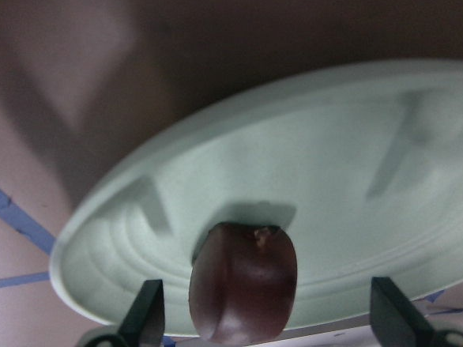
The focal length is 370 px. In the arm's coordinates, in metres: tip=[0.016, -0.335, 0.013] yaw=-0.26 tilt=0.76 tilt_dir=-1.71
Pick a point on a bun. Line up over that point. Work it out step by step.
Bun: pixel (244, 283)
Spot straight below the gripper: (265, 290)
Gap right in the picture ≈ -0.009 m
Gap up in the picture ≈ 0.028 m
Picture right, in the arm's axes = (cos(yaw), sin(yaw)) = (cos(-0.26), sin(-0.26)) = (0.966, -0.257)
Picture up, in the arm's axes = (-sin(yaw), cos(yaw)) = (0.257, 0.966)
Move = gap right × picture right + gap up × picture up = -0.009 × (0.966, -0.257) + 0.028 × (0.257, 0.966) = (-0.001, 0.029) m
Goal = tip + move = (0.016, -0.335) + (-0.001, 0.029) = (0.015, -0.306) m
Distance to move = √((-0.001)² + 0.029²) = 0.029 m
Lined up before the move (within 0.02 m)? 0.029 ≥ 0.02, so no
